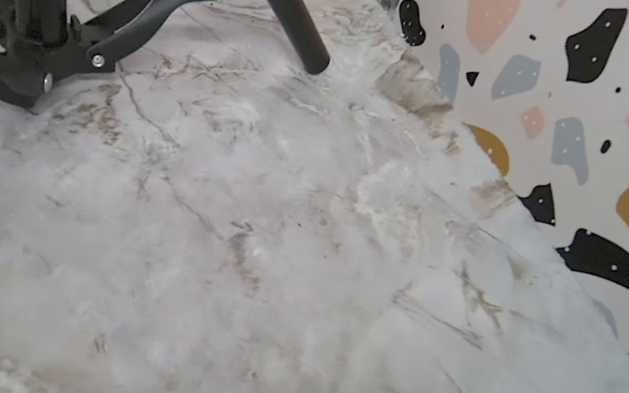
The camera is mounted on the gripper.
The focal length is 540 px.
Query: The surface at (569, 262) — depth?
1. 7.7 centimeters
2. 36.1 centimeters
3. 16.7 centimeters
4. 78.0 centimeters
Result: 2.
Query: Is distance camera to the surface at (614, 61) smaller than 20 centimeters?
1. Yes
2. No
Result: 2.
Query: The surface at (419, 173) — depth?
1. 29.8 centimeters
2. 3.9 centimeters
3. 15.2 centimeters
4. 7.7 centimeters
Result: 1.
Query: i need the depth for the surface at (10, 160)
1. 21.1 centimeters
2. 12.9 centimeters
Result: 1.
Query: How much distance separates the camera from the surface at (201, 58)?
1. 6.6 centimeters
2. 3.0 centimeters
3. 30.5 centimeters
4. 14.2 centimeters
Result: 3.
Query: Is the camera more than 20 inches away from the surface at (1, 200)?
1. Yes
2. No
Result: 2.
